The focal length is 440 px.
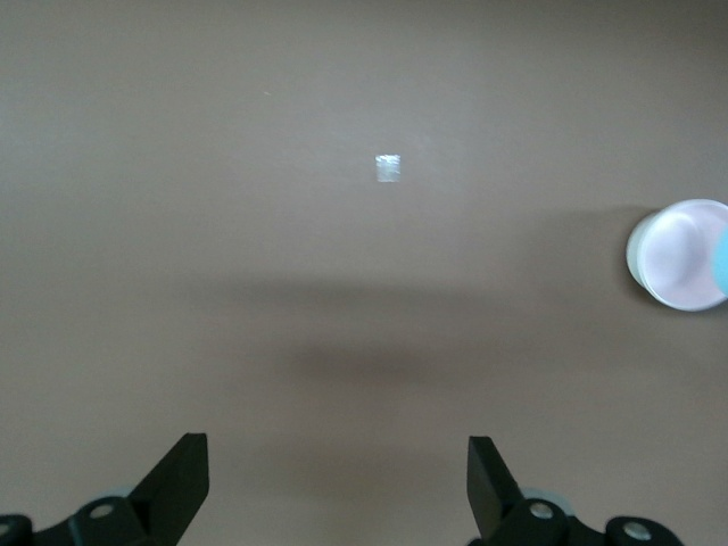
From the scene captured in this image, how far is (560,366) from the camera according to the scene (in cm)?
54.9

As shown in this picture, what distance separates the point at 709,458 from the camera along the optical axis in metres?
0.57

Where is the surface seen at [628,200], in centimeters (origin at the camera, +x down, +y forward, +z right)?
(-9.1, 51.3, 30.6)

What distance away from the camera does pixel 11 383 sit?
1.868 ft

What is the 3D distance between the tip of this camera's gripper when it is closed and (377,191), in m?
0.39

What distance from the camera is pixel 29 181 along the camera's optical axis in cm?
52.2

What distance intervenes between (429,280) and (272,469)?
32.4cm

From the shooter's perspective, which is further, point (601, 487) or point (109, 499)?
point (601, 487)

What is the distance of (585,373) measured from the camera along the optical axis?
21.66 inches

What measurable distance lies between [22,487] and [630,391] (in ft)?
2.67

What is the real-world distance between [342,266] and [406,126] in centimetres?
17.8

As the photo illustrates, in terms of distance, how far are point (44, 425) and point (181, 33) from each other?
0.53 m

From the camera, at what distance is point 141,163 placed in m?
0.52

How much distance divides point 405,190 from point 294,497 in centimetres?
42.8

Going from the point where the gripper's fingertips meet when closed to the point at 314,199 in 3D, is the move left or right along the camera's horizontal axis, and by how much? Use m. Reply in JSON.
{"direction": "left", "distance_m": 0.052}

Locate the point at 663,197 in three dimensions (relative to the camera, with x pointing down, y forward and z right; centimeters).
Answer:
(-9.4, 51.2, 34.7)

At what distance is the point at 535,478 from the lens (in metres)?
0.57

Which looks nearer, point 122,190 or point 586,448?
point 122,190

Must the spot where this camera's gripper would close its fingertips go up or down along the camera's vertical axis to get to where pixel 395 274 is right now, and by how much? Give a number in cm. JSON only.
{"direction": "up", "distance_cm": 6.6}

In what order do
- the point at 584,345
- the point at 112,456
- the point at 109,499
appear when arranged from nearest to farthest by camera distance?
the point at 109,499 < the point at 584,345 < the point at 112,456

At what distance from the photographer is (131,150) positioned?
1.684ft

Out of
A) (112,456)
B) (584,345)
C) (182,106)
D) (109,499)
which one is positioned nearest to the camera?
(109,499)

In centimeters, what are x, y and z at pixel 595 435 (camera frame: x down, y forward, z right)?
(20.2, 56.3, 29.3)

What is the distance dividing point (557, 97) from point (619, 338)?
0.30 metres

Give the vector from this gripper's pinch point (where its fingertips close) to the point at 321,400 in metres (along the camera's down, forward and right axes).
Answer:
(0.095, 0.399, -0.049)

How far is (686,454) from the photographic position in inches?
22.25
